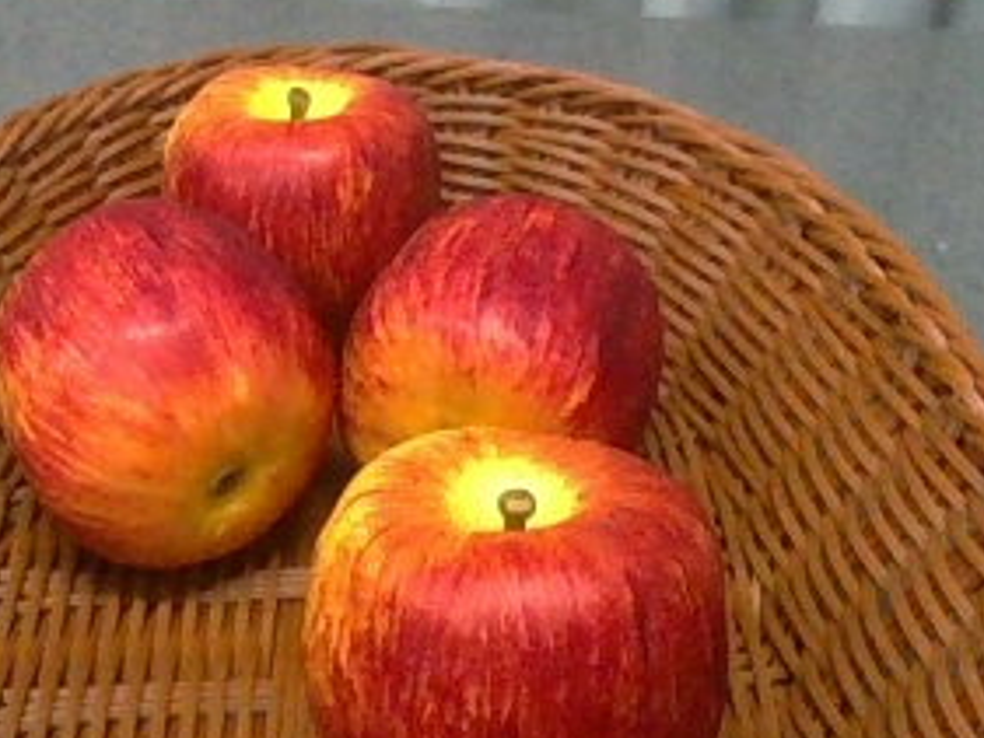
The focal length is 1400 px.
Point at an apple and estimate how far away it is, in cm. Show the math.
Pixel: (166, 369)
Edges: (67, 224), (255, 536)
Size in pixels = √((255 − 67)² + (536 − 224)²) = 364 px
Actual size ≈ 7.4 cm
Depth = focal length × actual size ÷ size in pixels = 1400 × 7.4 ÷ 364 = 28.5 cm
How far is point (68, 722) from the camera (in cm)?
26.1
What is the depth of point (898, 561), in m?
0.263
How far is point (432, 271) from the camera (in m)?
0.278
